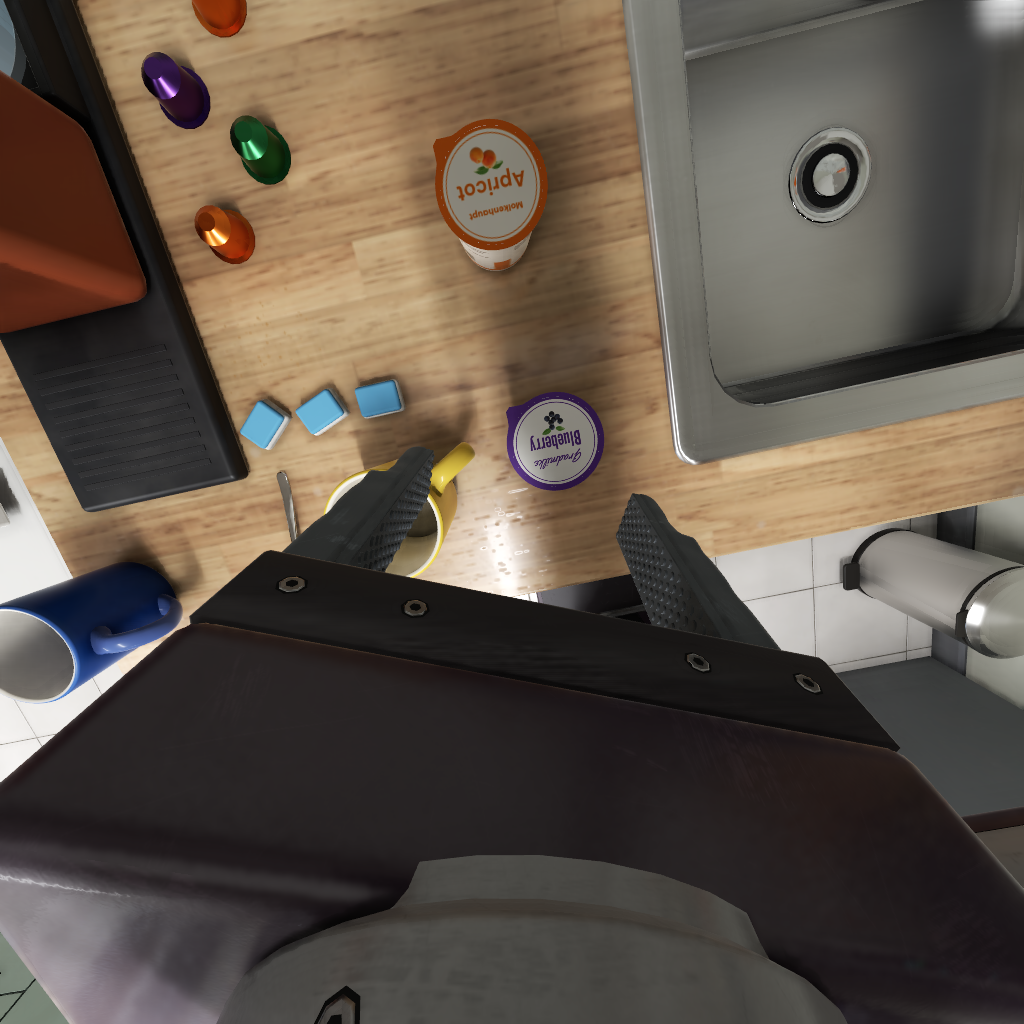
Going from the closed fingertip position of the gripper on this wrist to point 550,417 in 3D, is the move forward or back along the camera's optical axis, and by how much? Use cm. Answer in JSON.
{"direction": "forward", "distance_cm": 9.2}

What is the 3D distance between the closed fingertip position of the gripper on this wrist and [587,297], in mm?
219

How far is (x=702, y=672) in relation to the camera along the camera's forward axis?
0.069 m

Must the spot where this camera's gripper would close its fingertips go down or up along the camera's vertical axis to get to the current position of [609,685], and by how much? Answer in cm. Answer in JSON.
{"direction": "down", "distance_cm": 3.5}

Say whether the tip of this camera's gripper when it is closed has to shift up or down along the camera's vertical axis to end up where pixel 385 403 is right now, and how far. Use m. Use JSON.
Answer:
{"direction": "up", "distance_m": 0.080}

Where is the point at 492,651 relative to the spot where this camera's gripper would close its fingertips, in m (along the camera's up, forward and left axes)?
(-0.030, -0.123, 0.011)

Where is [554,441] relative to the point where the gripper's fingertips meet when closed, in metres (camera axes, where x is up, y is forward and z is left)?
(0.042, 0.096, -0.022)

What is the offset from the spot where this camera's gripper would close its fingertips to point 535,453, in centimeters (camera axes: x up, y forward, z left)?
(3.4, 9.8, -0.9)

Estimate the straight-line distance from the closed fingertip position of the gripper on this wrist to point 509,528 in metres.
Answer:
0.183

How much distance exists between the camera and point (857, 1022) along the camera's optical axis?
3.9 cm

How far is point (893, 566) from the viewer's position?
1208 millimetres

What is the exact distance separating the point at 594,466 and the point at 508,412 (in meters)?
0.072

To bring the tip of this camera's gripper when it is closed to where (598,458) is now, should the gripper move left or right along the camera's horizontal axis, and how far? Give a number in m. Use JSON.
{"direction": "right", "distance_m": 0.054}

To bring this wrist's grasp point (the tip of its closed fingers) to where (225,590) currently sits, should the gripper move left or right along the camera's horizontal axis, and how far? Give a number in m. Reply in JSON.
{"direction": "left", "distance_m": 0.052}

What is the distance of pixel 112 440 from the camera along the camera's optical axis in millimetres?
323

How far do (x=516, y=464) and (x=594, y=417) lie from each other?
2.48 inches

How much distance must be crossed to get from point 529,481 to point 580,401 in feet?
0.215

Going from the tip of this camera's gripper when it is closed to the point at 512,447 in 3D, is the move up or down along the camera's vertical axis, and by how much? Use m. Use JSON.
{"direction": "up", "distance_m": 0.038}

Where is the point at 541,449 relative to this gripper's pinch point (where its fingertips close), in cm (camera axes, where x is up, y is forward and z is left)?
(3.6, 9.7, -1.3)

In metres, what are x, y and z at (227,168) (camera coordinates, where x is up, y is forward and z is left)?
(0.256, 0.298, 0.212)
